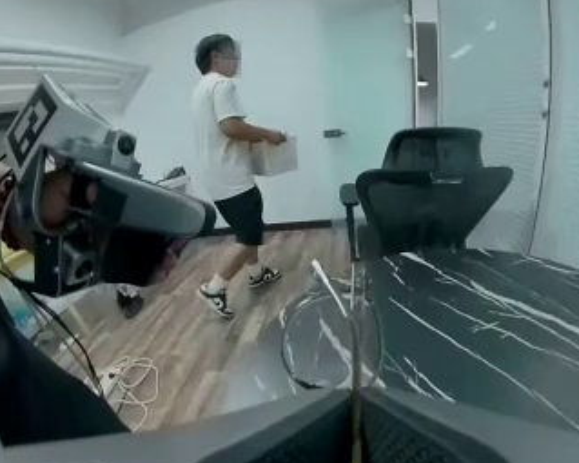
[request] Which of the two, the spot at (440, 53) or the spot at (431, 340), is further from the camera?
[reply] spot at (440, 53)
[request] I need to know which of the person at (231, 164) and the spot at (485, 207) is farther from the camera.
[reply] person at (231, 164)
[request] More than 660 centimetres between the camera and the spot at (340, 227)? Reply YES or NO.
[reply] NO
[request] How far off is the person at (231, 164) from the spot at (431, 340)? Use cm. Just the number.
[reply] 139
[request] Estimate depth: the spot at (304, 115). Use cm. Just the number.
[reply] 266
